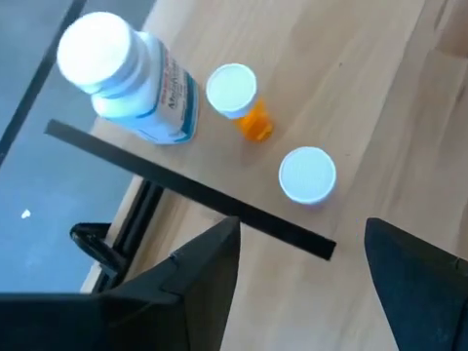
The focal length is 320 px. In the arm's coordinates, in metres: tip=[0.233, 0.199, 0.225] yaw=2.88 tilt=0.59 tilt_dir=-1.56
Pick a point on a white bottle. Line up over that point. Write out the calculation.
White bottle: at (116, 62)
Spot straight below the gripper: (319, 238)
Offset right in the picture ≈ -0.089 m
Offset up in the picture ≈ 0.079 m
Picture right, in the arm's axes = (cos(yaw), sin(yaw)) = (cos(2.88), sin(2.88)) = (-0.966, 0.259)
Picture up, in the arm's axes = (-sin(yaw), cos(yaw)) = (-0.259, -0.966)
Move = offset right × picture right + offset up × picture up = -0.089 × (-0.966, 0.259) + 0.079 × (-0.259, -0.966) = (0.066, -0.099) m
Goal = tip + move = (0.233, 0.199) + (0.066, -0.099) = (0.299, 0.100) m
Length of the move = √(0.066² + (-0.099)²) = 0.119 m
Lined up before moving (within 0.02 m)? 0.119 ≥ 0.02, so no
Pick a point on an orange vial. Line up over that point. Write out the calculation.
Orange vial: at (233, 97)
Spot straight below the gripper: (319, 238)
Offset right in the picture ≈ -0.039 m
Offset up in the picture ≈ 0.067 m
Picture right, in the arm's axes = (cos(yaw), sin(yaw)) = (cos(2.88), sin(2.88)) = (-0.966, 0.259)
Picture up, in the arm's axes = (-sin(yaw), cos(yaw)) = (-0.259, -0.966)
Move = offset right × picture right + offset up × picture up = -0.039 × (-0.966, 0.259) + 0.067 × (-0.259, -0.966) = (0.020, -0.075) m
Goal = tip + move = (0.233, 0.199) + (0.020, -0.075) = (0.253, 0.124) m
Length of the move = √(0.020² + (-0.075)²) = 0.078 m
Lined up before moving (within 0.02 m)? 0.078 ≥ 0.02, so no
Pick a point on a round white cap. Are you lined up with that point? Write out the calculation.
Round white cap: at (307, 175)
Spot straight below the gripper: (319, 238)
Offset right in the picture ≈ -0.003 m
Offset up in the picture ≈ 0.027 m
Picture right, in the arm's axes = (cos(yaw), sin(yaw)) = (cos(2.88), sin(2.88)) = (-0.966, 0.259)
Picture up, in the arm's axes = (-sin(yaw), cos(yaw)) = (-0.259, -0.966)
Move = offset right × picture right + offset up × picture up = -0.003 × (-0.966, 0.259) + 0.027 × (-0.259, -0.966) = (-0.004, -0.027) m
Goal = tip + move = (0.233, 0.199) + (-0.004, -0.027) = (0.229, 0.172) m
Length of the move = √((-0.004)² + (-0.027)²) = 0.027 m
Lined up (within 0.02 m)? 0.027 ≥ 0.02, so no
